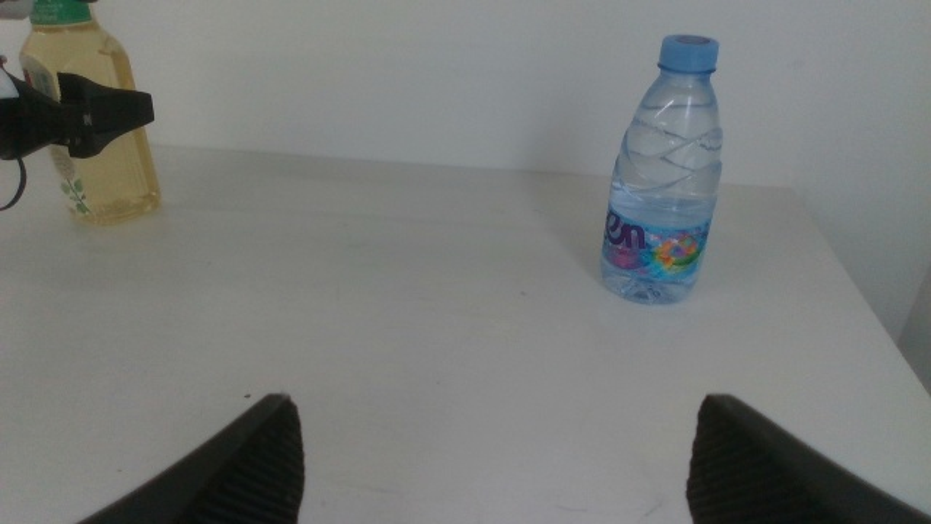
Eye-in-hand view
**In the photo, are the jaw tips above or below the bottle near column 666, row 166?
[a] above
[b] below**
[b]

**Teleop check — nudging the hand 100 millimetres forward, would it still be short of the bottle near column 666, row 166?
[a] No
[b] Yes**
[b]

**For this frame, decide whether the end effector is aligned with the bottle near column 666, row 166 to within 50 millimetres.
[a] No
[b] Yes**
[a]

